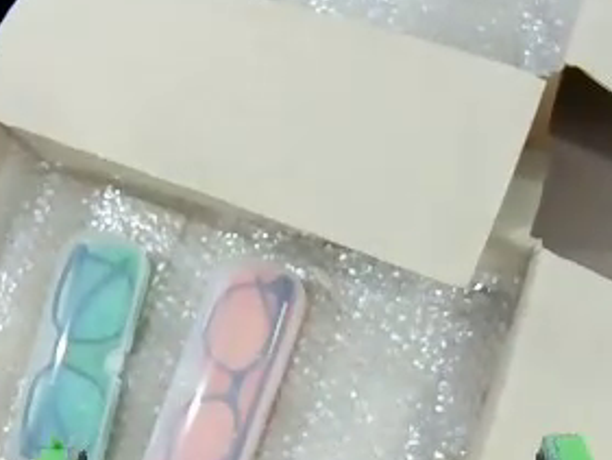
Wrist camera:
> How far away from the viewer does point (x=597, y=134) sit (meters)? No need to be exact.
0.50 meters
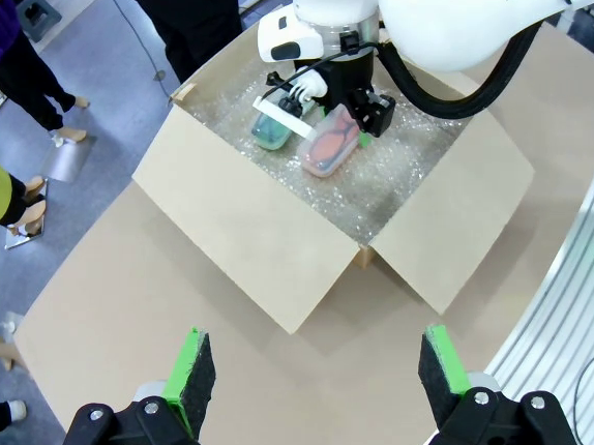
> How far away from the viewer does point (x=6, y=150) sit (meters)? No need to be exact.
2.02 meters
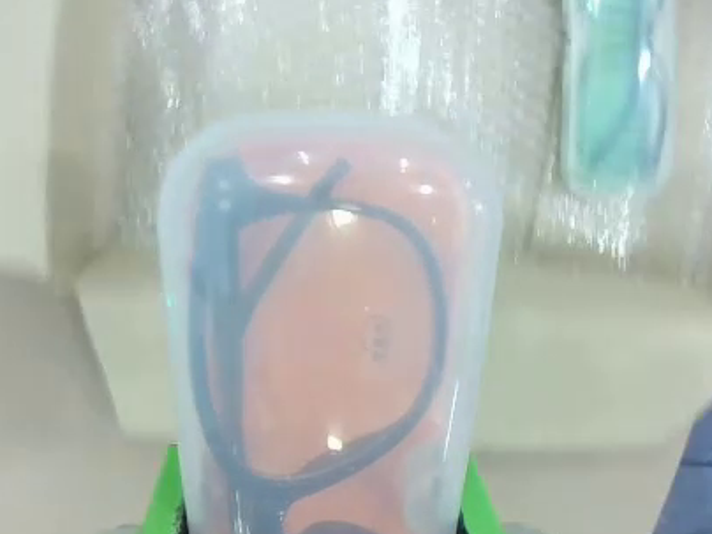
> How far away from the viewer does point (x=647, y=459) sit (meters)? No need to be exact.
0.42 meters
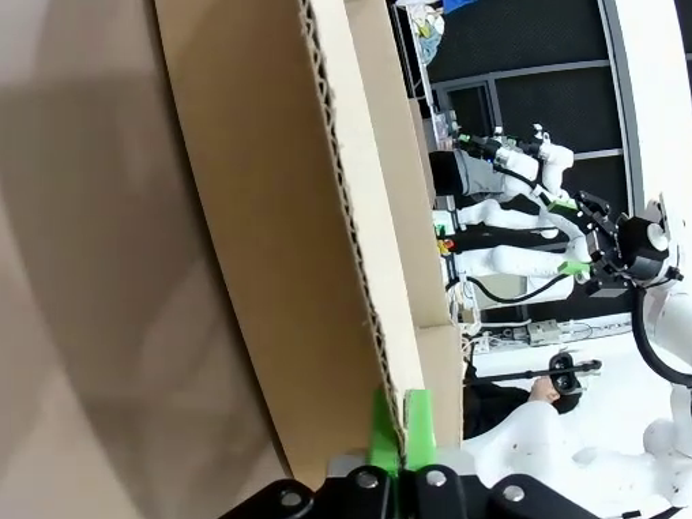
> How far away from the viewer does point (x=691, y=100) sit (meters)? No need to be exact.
3.64 meters
